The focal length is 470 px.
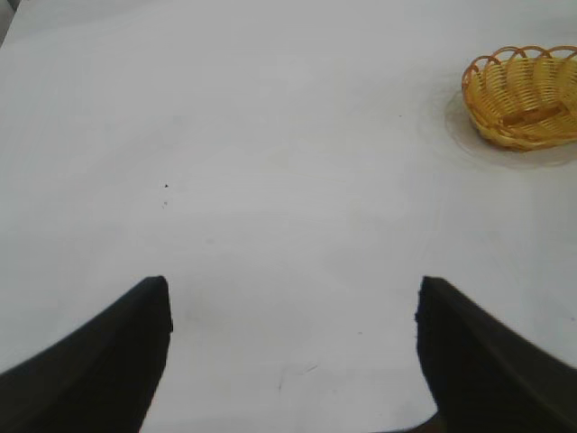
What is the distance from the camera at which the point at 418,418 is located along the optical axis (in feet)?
1.049

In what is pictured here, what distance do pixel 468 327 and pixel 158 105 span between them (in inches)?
17.65

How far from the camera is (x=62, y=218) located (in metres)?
0.406

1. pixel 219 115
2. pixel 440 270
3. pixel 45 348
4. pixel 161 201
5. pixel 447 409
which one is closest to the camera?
pixel 447 409

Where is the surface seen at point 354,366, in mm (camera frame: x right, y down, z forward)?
(44, 117, 338)

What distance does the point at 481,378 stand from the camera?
0.285 feet

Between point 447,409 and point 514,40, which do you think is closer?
point 447,409

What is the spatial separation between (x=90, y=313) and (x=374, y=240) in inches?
9.18

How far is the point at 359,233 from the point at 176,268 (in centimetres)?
15.6

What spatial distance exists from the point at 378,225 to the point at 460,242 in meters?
0.070

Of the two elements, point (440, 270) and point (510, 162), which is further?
point (510, 162)

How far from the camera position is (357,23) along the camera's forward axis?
22.47 inches

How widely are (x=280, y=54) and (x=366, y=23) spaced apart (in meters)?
0.120

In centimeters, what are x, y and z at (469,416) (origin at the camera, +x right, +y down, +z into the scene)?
(3.5, 4.2, 9.3)

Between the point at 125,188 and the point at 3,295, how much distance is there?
127mm

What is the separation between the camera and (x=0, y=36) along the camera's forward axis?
575mm

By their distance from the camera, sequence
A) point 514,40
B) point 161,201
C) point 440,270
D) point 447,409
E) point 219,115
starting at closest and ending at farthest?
1. point 447,409
2. point 440,270
3. point 161,201
4. point 219,115
5. point 514,40

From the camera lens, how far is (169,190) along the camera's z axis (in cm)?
42.4

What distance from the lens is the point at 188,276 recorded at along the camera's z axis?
37.6 cm

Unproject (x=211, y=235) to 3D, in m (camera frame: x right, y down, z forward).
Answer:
(-0.071, 0.027, 0.398)

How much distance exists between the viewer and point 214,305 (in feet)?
1.191

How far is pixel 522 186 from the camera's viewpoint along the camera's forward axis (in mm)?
430

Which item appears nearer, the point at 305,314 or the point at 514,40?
the point at 305,314
